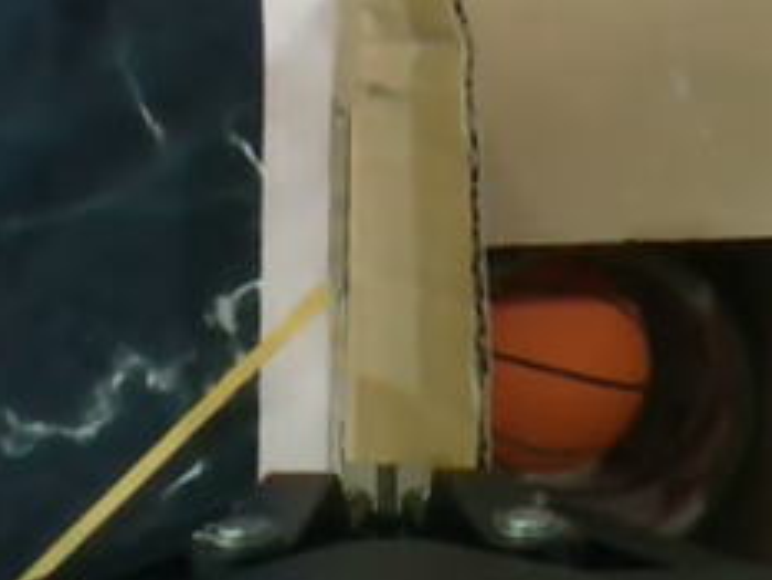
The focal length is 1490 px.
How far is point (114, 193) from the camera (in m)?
0.434
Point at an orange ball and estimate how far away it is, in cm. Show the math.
Pixel: (571, 339)
Edges: (571, 296), (571, 468)
Size in the image = 468 - 296 = 172 px
Real size: about 4.6 cm
Depth = focal length * real size / size in the image = 1490 * 4.6 / 172 = 39.8 cm
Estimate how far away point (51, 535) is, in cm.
43.5
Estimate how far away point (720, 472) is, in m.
0.385
